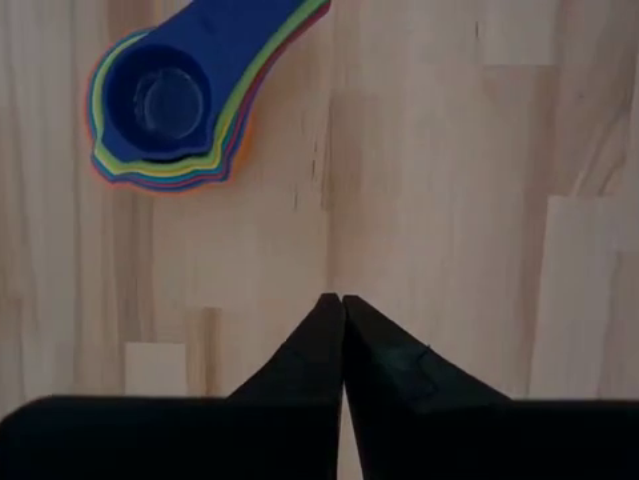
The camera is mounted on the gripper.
- What distance separates the blue cup @ column 159, row 98 from the surface at column 157, row 122 in centimetres?
- 1.2 cm
- How far off is the surface at column 426, row 179 from whoever took this picture in centimetres?
- 27.3 cm
- Straight-line distance, the surface at column 413, row 371 to the surface at column 471, row 391 in centimetres?
- 0.9 cm
- Estimate depth: the blue cup @ column 159, row 98. Report lengths in centimetres.
- 21.0 cm
- What's farther from the viewpoint: the surface at column 157, row 122 or the surface at column 591, row 86?
- The surface at column 591, row 86
- Order the surface at column 35, row 154 and the surface at column 413, row 371 by distance to the camera: which is closest?
- The surface at column 413, row 371
- Looking at this photo, what's the depth of the surface at column 175, row 360 in centimetres?
- 28.7 cm
- Is the surface at column 471, row 391 nearer than 15 cm to the camera or not?
- Yes
